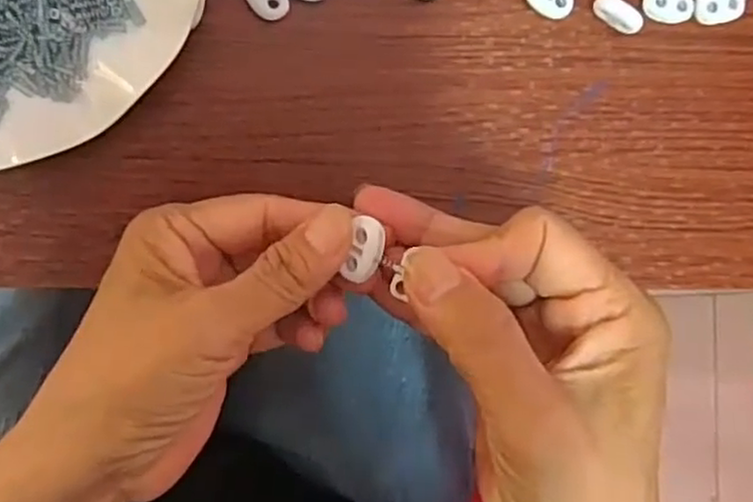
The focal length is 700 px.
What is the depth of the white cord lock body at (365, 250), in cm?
23.1
